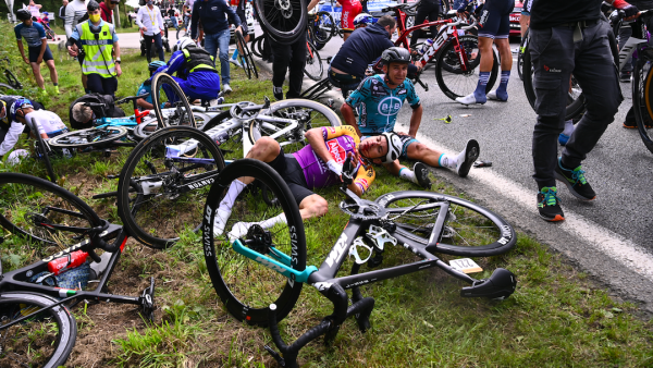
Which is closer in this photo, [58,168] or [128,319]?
[128,319]

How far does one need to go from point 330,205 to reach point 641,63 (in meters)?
3.19

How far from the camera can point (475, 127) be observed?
5.50 meters

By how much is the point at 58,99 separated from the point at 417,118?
873cm

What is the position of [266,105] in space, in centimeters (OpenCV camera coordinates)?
(-76, -100, 513)

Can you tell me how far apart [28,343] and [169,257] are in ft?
3.36

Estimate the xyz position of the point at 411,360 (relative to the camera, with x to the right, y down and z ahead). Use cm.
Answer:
(45, 93, 213)

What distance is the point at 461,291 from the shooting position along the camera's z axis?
2.33 meters

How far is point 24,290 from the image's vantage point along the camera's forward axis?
2445 millimetres

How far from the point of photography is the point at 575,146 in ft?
11.4

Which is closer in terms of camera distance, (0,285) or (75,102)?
(0,285)

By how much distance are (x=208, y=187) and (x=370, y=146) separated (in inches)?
66.0

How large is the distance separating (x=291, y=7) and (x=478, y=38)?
2955 millimetres

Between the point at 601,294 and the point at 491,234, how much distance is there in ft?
2.75

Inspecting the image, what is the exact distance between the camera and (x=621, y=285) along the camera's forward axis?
99.3 inches

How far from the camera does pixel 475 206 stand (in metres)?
3.25

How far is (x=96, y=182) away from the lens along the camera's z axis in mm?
4750

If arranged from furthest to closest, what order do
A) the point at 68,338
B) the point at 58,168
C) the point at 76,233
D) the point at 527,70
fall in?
1. the point at 58,168
2. the point at 527,70
3. the point at 76,233
4. the point at 68,338

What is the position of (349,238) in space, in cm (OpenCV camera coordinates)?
(14, 32, 239)

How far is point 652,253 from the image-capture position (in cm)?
279

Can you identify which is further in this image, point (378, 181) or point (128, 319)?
point (378, 181)

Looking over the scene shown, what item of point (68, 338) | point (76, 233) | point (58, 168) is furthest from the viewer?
point (58, 168)

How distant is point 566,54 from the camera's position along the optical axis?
3.06 metres
